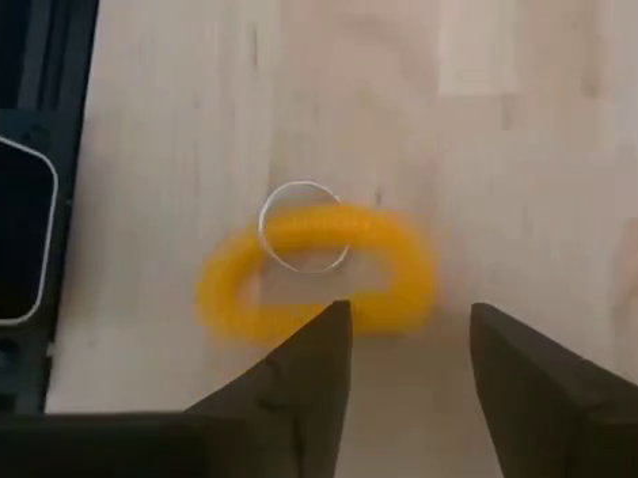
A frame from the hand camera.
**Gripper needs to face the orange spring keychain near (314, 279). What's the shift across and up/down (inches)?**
1.0 inches left, 0.2 inches up

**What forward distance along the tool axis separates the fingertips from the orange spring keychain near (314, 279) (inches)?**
~0.5 inches

